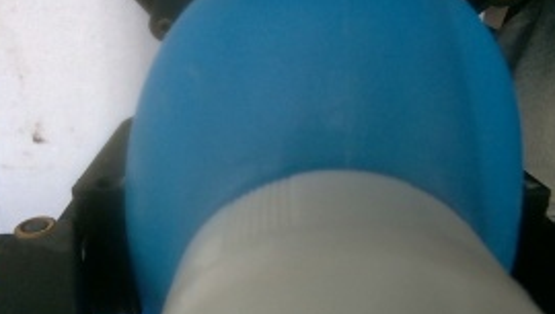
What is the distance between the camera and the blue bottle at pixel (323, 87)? That's 3.1 inches.
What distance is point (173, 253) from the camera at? About 3.3 inches from the camera.
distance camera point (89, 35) About 9.6 inches from the camera.
